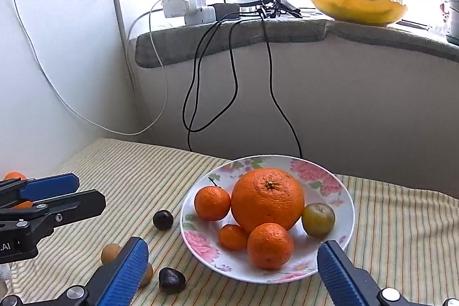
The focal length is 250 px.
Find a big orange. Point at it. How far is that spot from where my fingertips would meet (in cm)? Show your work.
Where the fingertips would meet: pixel (232, 244), depth ~ 12.9 cm
Big orange: pixel (266, 194), depth ~ 22.5 cm
Ahead = object depth - fingertip depth = 22.5 - 12.9 = 9.6 cm
Right of the fingertips ~ 3.1 cm
Down from the fingertips ~ -1.9 cm
Distance = sqrt(ahead**2 + right**2 + down**2) = sqrt(9.6**2 + 3.1**2 + (-1.9)**2) = 10.3 cm
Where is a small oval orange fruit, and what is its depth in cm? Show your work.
Location: (270, 245)
Edge pixels: (247, 246), (293, 246)
Span in pixels = 293 - 247 = 46 px
Physical span ~ 3.8 cm
Distance from the camera = focal length * physical span / span in pixels = 250 * 3.8 / 46 = 20.7 cm
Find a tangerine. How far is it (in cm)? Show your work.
Location: (232, 236)
Edge pixels: (232, 224), (232, 250)
Span in pixels = 250 - 224 = 26 px
Physical span ~ 2.5 cm
Distance from the camera = focal length * physical span / span in pixels = 250 * 2.5 / 26 = 24.0 cm
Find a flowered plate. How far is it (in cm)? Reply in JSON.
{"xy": [321, 187], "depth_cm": 27.6}
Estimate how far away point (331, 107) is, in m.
0.409
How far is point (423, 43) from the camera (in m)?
0.269
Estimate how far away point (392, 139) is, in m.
0.387
